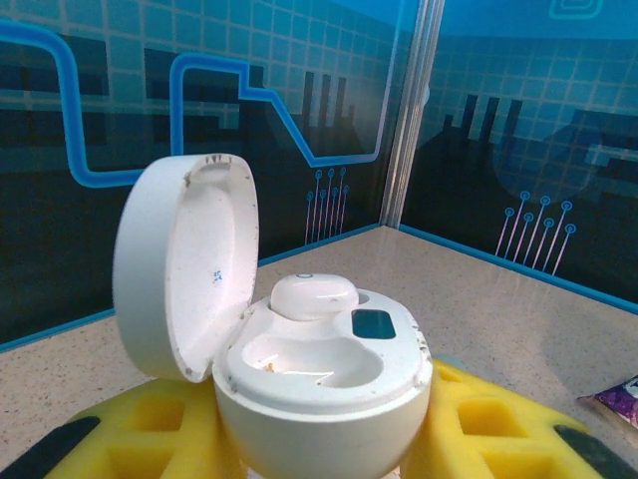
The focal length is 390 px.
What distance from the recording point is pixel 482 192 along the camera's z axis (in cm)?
80.3

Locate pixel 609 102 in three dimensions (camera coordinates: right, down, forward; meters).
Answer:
(0.486, -0.228, 0.641)

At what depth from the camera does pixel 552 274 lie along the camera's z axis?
0.749 m

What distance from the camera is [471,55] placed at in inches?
30.09

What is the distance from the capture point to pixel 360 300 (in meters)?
0.093

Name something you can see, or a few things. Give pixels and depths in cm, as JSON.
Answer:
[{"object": "charging case", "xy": [329, 409], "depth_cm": 5.4}]

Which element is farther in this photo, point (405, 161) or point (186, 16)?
point (405, 161)

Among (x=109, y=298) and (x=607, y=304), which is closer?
(x=109, y=298)

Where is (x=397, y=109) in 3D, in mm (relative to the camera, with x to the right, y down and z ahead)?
(171, -283, 848)

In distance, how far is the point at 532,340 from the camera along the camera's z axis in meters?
0.503

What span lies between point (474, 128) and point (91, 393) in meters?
0.776

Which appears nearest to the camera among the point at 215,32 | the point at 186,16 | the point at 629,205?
the point at 186,16

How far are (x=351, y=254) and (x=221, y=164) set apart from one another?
0.633 metres

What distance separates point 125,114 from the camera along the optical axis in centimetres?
42.9

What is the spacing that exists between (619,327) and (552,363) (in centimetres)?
19.1

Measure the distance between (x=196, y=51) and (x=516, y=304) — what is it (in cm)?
57.5

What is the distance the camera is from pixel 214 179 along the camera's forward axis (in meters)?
0.083

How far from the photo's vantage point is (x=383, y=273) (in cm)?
64.2
